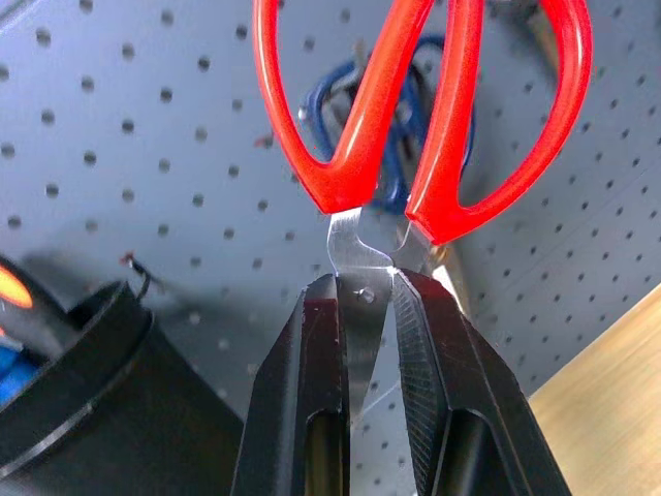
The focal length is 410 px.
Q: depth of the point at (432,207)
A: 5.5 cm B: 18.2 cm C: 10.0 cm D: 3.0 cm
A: C: 10.0 cm
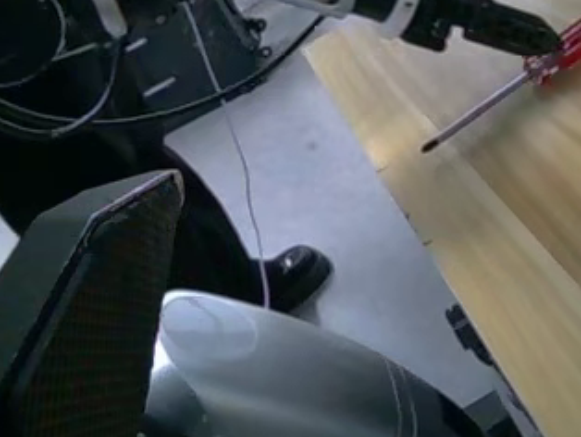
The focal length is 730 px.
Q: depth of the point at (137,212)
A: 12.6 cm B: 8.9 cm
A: B: 8.9 cm
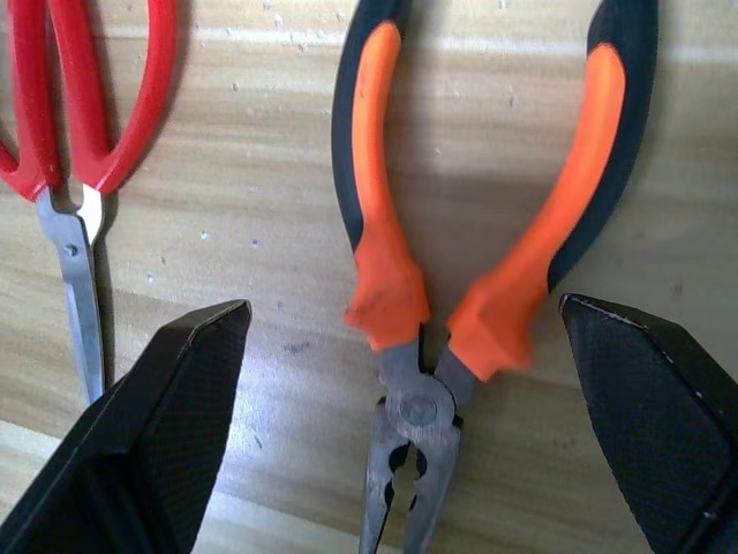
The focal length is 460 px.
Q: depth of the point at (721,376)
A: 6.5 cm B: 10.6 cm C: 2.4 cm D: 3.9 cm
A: A: 6.5 cm
